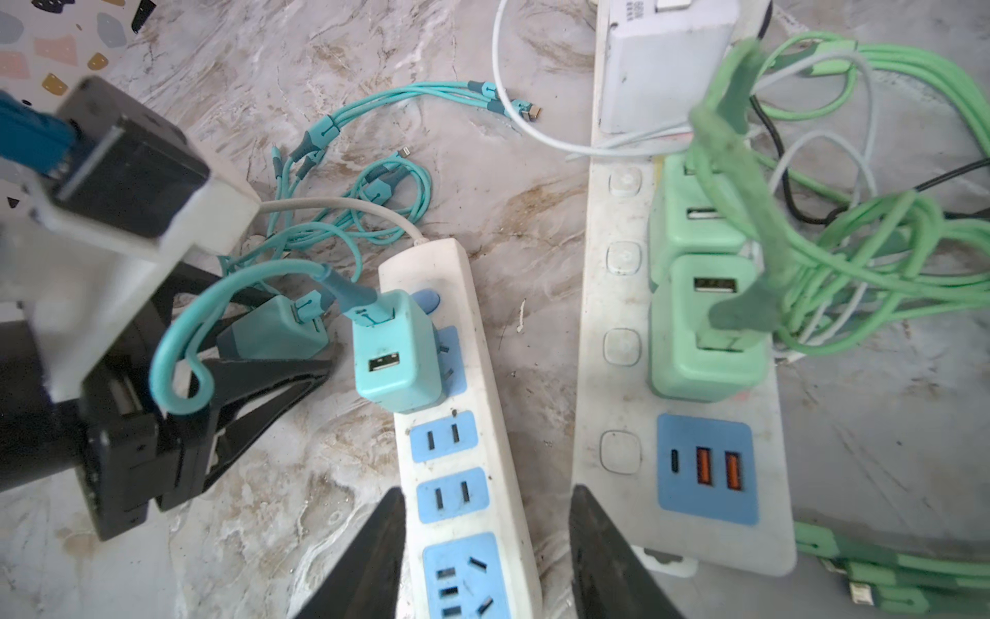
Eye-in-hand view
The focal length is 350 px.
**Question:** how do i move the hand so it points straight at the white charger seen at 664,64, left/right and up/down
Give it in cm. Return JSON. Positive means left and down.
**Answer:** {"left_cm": -7.7, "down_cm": -10.9}

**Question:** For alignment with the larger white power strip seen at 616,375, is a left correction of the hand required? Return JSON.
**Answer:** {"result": false}

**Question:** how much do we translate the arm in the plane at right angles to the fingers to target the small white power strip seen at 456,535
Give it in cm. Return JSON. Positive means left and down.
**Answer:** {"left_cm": 1.5, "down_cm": 6.3}

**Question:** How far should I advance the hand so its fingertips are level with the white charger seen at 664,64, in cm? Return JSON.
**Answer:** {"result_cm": 12.0}

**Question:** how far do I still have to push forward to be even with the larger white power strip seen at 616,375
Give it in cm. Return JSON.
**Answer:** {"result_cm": 6.3}

